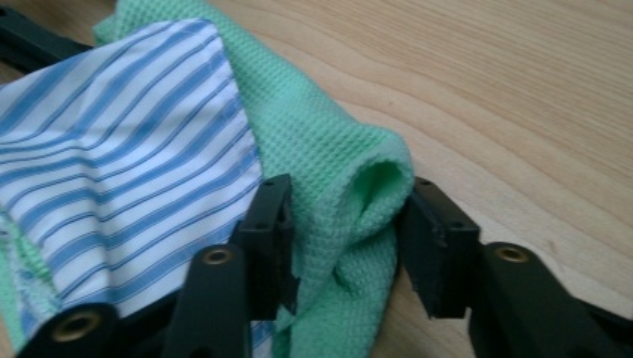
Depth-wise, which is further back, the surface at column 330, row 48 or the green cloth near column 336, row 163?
surface at column 330, row 48
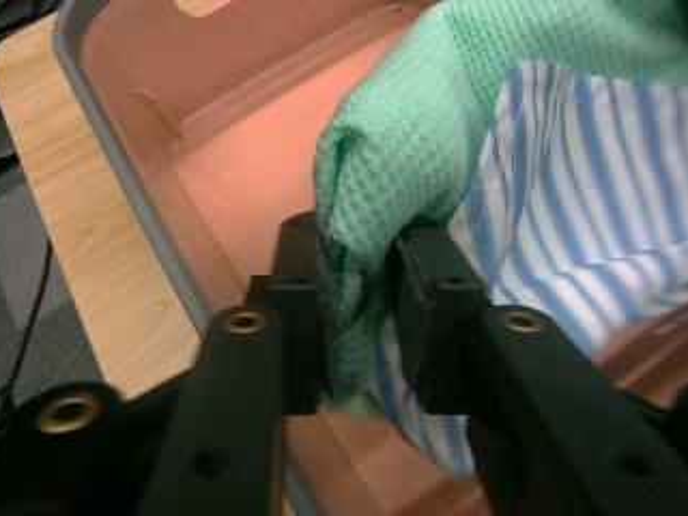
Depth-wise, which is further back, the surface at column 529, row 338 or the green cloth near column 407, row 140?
green cloth near column 407, row 140
